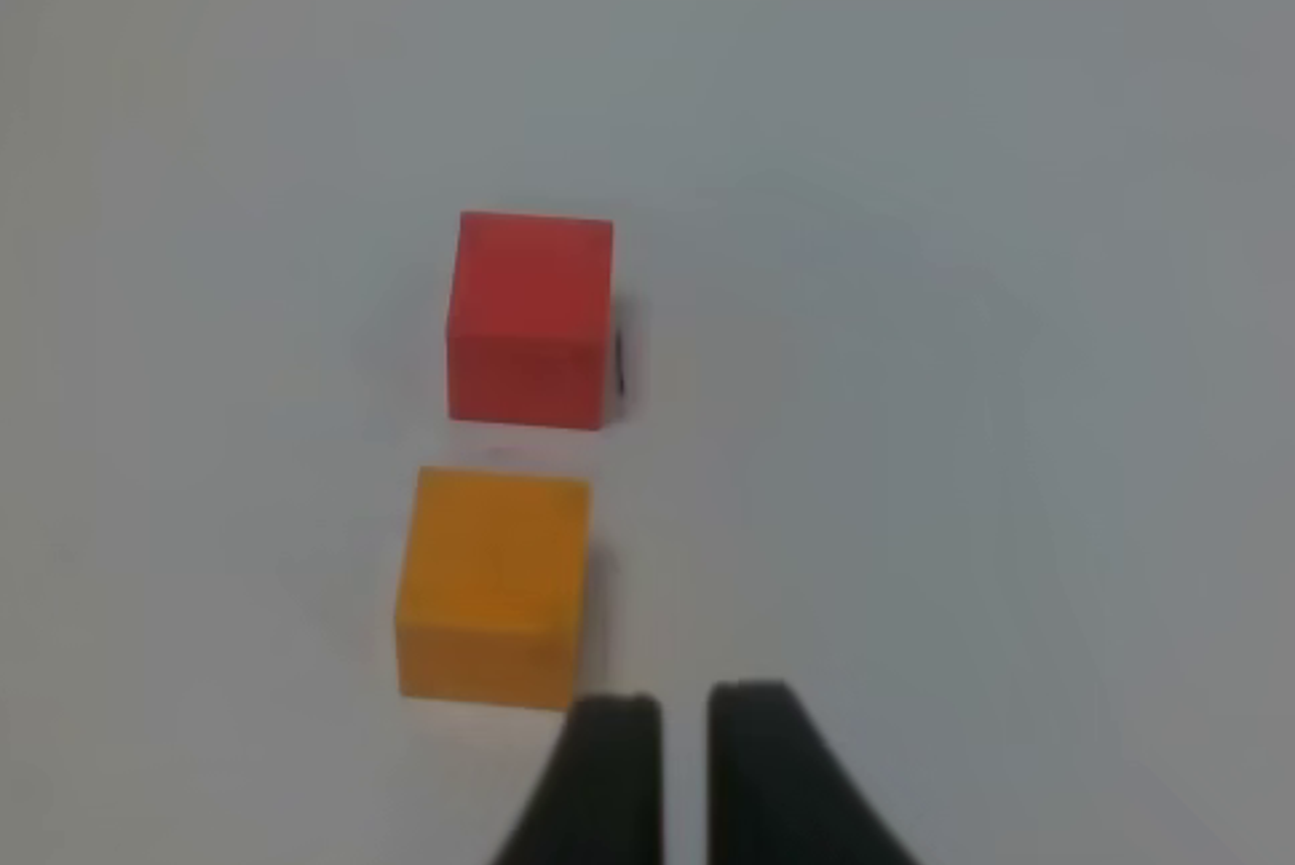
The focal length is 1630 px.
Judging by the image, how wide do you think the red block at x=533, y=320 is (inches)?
1.6 inches.

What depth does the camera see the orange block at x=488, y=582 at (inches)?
14.2 inches.

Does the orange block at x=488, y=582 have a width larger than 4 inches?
No.

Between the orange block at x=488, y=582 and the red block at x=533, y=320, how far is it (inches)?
2.9 inches.

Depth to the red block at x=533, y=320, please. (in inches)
15.9 inches.

